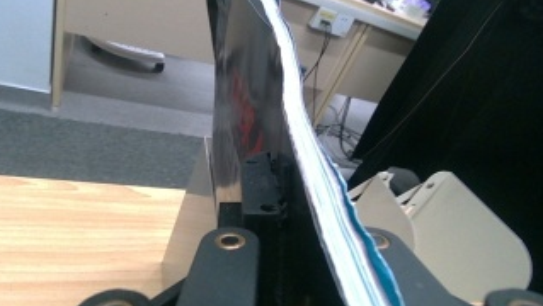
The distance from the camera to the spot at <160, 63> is 6.5 feet.
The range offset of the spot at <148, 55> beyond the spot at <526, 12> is 1.7 feet.
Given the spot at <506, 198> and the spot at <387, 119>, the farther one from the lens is the spot at <387, 119>.
